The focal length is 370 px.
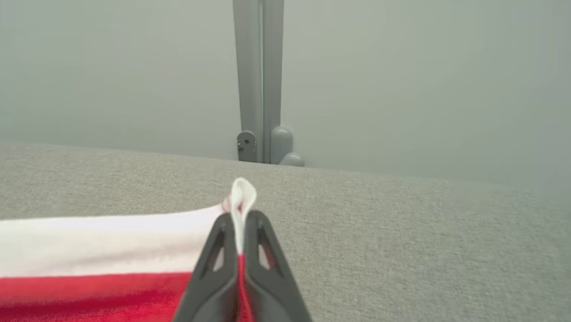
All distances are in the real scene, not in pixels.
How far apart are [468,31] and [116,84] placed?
1.778 feet

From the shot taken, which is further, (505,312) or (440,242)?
(440,242)

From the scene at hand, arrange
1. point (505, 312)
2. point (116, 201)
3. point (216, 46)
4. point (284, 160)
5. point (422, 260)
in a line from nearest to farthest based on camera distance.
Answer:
point (505, 312)
point (422, 260)
point (116, 201)
point (216, 46)
point (284, 160)

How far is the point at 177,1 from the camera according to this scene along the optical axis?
541 mm

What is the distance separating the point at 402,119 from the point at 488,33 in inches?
6.01

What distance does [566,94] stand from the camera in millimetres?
557

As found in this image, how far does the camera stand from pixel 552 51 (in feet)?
1.742

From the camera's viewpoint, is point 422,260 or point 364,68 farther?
point 364,68

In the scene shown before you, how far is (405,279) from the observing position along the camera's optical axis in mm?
241

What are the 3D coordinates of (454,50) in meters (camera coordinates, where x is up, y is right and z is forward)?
(0.146, 0.224, 0.547)

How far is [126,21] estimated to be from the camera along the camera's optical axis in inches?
22.27

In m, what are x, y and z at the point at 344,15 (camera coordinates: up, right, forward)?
(0.198, 0.079, 0.541)

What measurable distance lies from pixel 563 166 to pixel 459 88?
0.207 metres

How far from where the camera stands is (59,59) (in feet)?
2.023

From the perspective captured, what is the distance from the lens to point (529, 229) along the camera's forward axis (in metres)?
0.292

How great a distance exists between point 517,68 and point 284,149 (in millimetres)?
346

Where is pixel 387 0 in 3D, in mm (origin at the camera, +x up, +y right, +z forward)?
(208, 131, 524)

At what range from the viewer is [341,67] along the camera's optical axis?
581mm

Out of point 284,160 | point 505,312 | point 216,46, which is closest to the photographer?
point 505,312

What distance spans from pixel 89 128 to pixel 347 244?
619mm

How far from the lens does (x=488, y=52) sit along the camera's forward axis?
54.2cm

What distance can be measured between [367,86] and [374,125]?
67 millimetres

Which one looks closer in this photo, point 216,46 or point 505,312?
point 505,312
